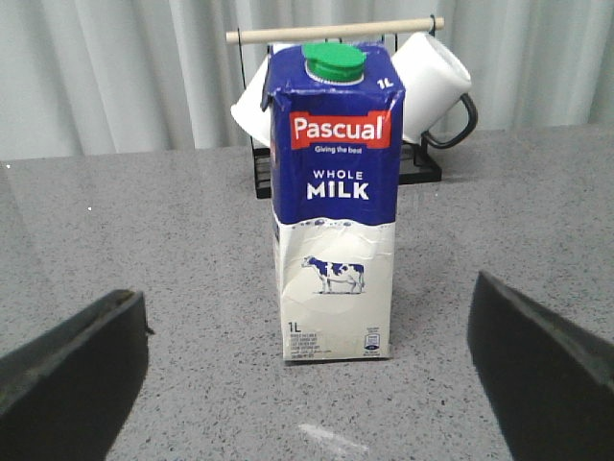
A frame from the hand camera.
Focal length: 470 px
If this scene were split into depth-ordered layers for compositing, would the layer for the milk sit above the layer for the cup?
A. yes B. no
A.
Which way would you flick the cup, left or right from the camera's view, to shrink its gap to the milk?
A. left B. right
A.
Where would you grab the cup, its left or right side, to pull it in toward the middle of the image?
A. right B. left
B.
